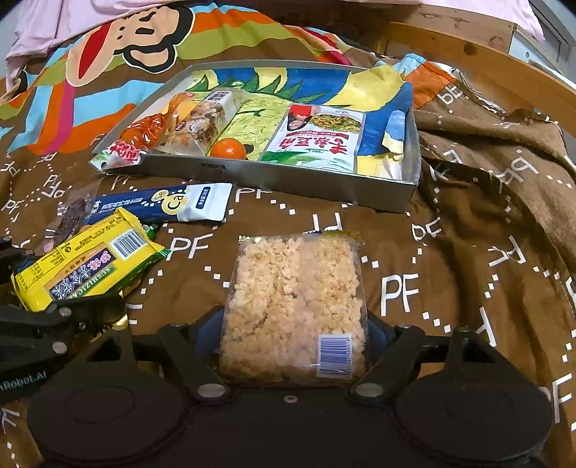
**From where the camera stands, is pixel column 416, row 177 or pixel column 231, row 107 closer?**
pixel column 416, row 177

**In terms of depth, which comes first from the camera: pixel column 336, row 262 or pixel column 414, row 223?**
pixel column 336, row 262

**Work out whether pixel column 314, row 291 or pixel column 334, row 159 is the more distant one.**
pixel column 334, row 159

**How far apart, point to point, are pixel column 314, row 291 and pixel column 231, row 107? Report lengths in cm.**
26.7

